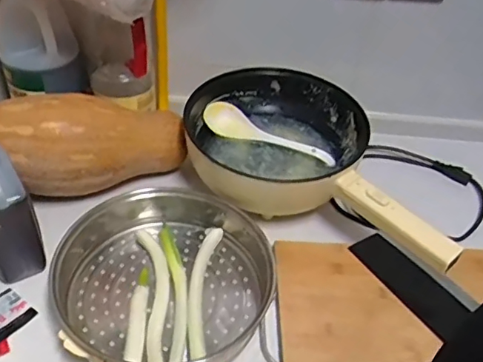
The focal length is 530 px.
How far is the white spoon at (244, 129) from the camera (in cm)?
84.6
